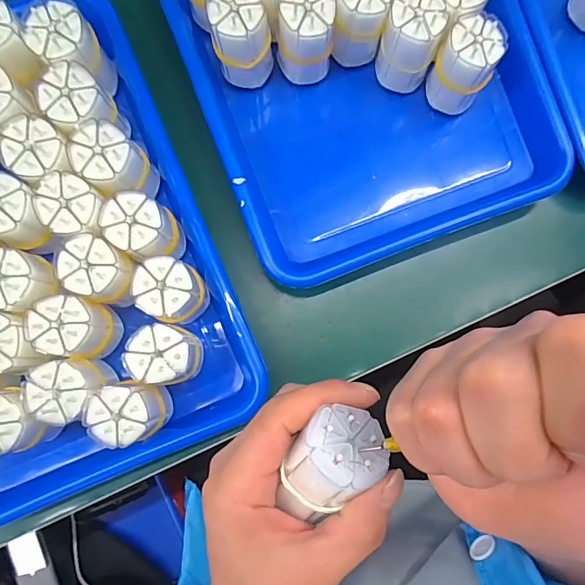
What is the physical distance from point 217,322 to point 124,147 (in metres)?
0.128

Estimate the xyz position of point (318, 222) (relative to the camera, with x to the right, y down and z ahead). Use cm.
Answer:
(2.2, -5.3, 35.8)

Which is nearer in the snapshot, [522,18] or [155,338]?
[155,338]

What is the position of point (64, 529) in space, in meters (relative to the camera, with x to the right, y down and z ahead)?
(-0.316, 0.334, 0.618)

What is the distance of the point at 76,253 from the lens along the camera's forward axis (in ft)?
0.962

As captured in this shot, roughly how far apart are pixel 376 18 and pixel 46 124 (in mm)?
225

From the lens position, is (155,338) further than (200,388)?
No

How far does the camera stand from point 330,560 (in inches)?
6.85

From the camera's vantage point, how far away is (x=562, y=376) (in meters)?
0.111

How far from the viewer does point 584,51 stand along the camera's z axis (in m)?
0.381

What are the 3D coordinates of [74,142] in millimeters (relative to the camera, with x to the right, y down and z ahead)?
(-134, -91, 305)

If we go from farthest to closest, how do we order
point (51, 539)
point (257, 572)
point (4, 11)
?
1. point (51, 539)
2. point (4, 11)
3. point (257, 572)

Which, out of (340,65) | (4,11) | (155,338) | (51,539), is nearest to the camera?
(155,338)

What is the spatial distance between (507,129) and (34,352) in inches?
14.93

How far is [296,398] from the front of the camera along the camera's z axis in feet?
0.634

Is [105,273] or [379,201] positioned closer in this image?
[105,273]

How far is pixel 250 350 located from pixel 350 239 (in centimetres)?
11.5

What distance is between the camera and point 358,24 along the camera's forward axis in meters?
0.326

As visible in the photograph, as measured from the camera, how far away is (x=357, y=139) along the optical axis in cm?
37.2

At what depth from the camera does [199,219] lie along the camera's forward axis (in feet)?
1.085

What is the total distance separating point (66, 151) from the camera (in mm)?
305

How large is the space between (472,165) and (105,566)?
2.302 feet

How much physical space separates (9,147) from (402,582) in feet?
1.327
